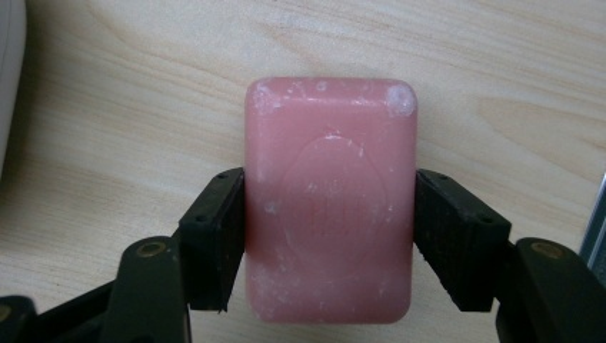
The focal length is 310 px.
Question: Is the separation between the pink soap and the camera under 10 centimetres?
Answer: Yep.

